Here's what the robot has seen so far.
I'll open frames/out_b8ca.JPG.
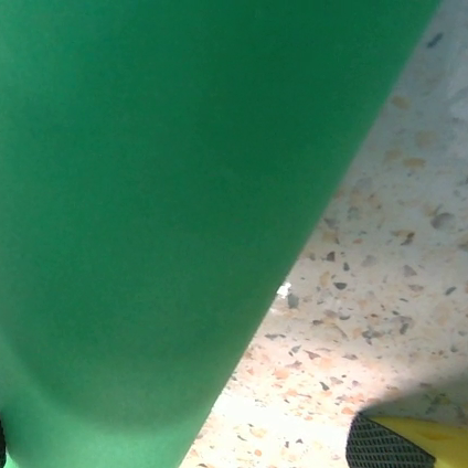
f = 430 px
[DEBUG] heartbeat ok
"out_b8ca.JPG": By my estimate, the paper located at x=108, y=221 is 3.1 inches from the camera.
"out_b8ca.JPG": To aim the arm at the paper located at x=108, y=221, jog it 0.5 inches to the left and 1.8 inches up.
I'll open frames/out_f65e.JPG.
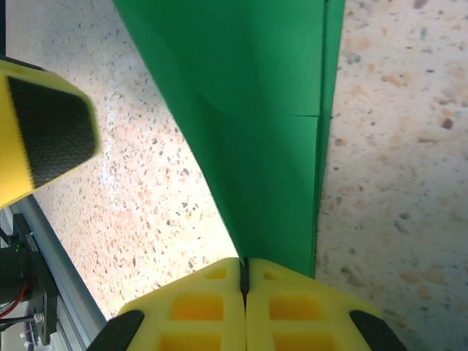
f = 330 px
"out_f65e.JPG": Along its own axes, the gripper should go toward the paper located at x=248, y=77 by 0.0 inches to the right and 1.9 inches up.
